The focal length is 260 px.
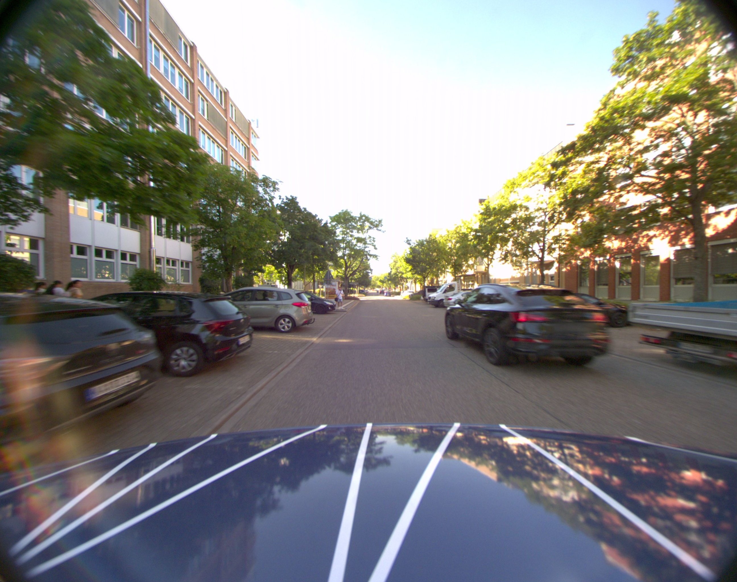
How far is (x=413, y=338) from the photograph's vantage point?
852 centimetres

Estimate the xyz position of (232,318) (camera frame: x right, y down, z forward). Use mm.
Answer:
(-2762, 502, 5199)

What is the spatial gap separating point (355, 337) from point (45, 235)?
17.7 meters

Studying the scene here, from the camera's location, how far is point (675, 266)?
15.7m

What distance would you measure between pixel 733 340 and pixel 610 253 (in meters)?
20.6

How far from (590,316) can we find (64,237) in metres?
22.5

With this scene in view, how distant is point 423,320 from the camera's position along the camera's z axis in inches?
511

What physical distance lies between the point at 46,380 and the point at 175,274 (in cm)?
2537

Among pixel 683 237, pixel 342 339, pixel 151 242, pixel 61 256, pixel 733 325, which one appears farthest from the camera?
pixel 151 242

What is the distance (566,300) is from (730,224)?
18.1 meters

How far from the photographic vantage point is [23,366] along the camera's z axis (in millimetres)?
2086

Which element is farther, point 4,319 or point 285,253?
point 285,253

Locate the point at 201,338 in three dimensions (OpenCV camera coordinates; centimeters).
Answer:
(-286, 75, 438)

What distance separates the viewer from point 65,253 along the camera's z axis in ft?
46.2

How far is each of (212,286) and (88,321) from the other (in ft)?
60.3

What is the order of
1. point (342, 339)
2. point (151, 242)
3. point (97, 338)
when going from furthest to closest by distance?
point (151, 242) → point (342, 339) → point (97, 338)

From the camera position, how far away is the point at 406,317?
1435cm

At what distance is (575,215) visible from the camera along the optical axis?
1277 centimetres

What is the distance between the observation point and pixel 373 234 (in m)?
38.1

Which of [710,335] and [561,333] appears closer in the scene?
[561,333]

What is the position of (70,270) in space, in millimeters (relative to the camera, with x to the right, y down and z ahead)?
(-16518, -1279, 14292)

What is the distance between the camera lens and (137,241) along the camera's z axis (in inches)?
742

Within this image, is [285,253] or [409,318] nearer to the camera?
[409,318]
